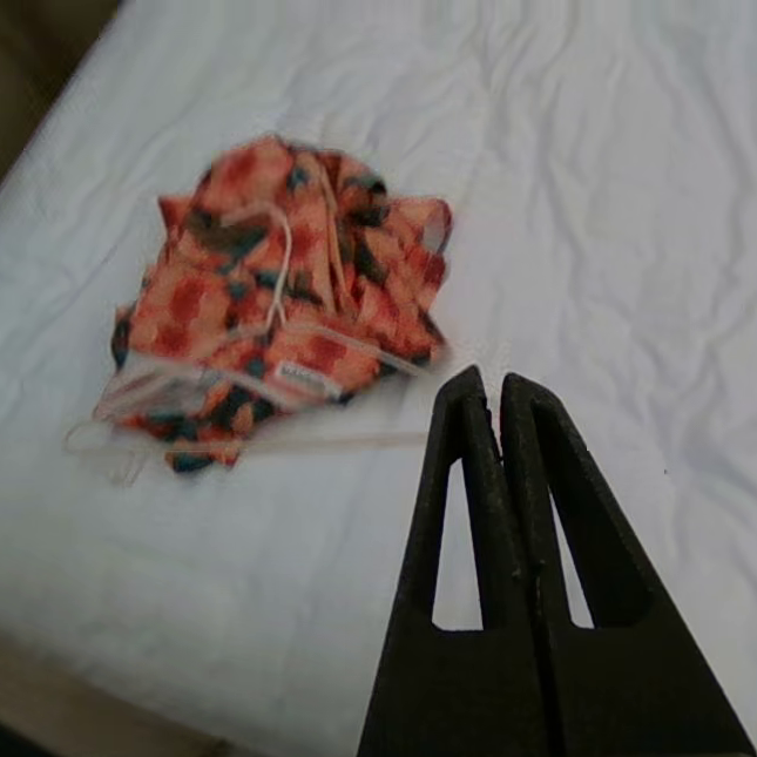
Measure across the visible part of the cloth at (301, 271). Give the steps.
Physical size ≈ 33.7 cm
Edges: (229, 464), (345, 155)
Apparent size = √((345 - 229)² + (464 - 155)²) = 330 px
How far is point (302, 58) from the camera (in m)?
0.905
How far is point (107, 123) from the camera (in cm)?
92.9
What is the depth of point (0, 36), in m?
1.406
